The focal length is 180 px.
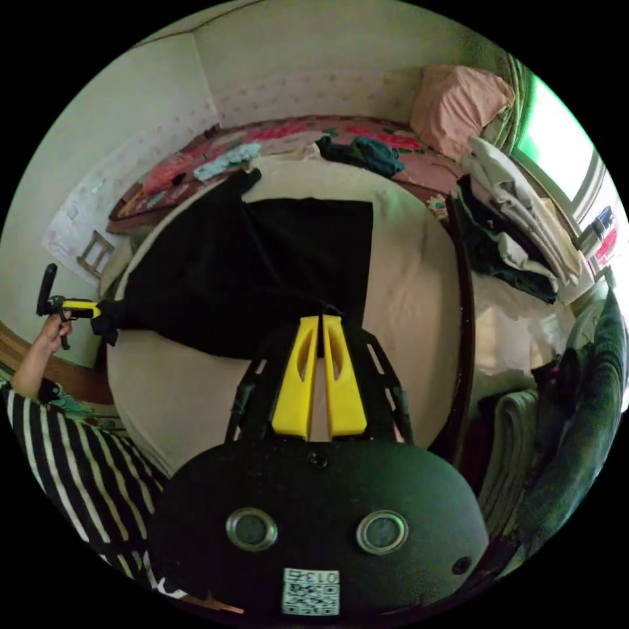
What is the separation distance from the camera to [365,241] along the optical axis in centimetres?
41.8

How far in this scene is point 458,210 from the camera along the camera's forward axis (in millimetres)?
378

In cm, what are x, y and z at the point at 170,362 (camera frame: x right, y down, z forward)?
(-35.7, 10.1, 36.2)

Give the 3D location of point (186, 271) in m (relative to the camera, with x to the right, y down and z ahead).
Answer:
(-0.373, -0.142, 0.443)

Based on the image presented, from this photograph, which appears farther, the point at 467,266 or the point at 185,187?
the point at 185,187

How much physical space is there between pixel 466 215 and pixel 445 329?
0.304 metres

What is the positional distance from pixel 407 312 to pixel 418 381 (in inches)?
5.40

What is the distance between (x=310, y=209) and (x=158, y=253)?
0.557 m

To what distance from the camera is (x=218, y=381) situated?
33.8 cm

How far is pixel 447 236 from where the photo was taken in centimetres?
41.3

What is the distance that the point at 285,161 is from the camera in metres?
0.652

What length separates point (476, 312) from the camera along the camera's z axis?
0.279 metres

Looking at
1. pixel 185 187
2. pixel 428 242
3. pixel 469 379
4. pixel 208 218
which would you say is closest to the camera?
pixel 469 379

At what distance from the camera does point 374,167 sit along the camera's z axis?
592mm

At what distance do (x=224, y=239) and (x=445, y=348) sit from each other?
0.624m

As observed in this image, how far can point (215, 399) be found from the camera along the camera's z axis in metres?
0.326

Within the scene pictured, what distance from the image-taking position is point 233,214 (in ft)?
1.656

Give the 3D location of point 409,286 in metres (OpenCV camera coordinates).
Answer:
(0.205, -0.075, 0.368)

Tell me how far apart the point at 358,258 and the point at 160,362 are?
1.833 feet

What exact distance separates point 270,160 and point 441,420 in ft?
4.037

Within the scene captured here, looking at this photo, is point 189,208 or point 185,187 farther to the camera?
point 185,187

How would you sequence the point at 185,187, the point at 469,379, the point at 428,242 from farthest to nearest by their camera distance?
the point at 185,187, the point at 428,242, the point at 469,379

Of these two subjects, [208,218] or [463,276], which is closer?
[463,276]
